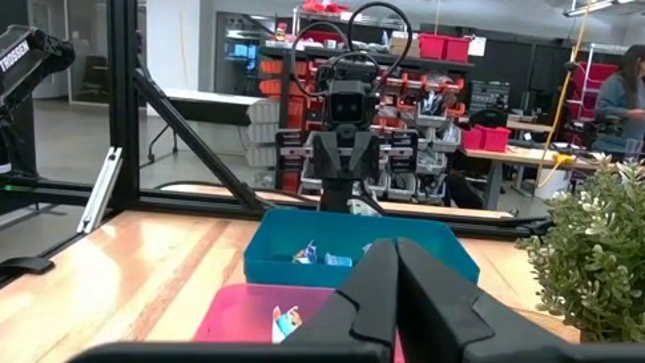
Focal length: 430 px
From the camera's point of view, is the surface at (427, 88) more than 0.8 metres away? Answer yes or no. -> yes
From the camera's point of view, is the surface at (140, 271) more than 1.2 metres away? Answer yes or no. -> no
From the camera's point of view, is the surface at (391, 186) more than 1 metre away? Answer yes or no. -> yes
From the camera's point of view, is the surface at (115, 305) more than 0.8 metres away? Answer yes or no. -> no
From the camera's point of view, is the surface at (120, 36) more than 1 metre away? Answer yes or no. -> no
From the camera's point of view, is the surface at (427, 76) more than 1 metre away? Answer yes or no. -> yes
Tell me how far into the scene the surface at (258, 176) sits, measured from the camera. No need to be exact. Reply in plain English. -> About 2.7 metres.
